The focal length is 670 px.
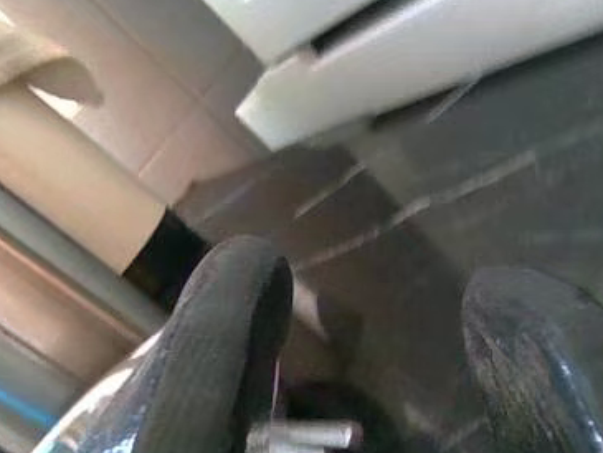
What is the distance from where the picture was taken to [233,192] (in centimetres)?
47.6

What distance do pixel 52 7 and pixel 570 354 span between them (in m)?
0.54

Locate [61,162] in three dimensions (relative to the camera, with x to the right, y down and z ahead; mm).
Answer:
(-142, -37, 400)

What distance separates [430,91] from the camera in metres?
0.33

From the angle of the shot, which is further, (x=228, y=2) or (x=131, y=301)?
(x=228, y=2)

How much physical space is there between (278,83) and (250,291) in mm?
385

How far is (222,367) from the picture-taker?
65 millimetres

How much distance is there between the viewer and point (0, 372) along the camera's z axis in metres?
0.31

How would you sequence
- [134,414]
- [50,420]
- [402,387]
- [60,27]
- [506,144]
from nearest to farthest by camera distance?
[134,414] < [402,387] < [506,144] < [50,420] < [60,27]

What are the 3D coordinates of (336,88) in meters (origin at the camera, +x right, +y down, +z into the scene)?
(0.021, -0.085, 0.416)

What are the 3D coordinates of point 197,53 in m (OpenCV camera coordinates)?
(-0.087, -0.143, 0.563)

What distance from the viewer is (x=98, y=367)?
31.9 cm

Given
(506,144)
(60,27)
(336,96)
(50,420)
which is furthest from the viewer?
(60,27)

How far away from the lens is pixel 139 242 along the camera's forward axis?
407 mm

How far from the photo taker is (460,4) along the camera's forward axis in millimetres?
312

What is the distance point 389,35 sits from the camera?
355 mm

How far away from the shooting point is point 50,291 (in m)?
0.31

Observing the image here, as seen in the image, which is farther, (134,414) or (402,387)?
(402,387)

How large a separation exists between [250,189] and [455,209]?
0.24 metres

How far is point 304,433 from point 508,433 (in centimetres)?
10.6

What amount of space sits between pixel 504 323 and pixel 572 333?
11 millimetres

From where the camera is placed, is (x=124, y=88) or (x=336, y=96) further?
(x=124, y=88)

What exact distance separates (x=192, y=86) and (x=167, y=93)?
2.2 centimetres
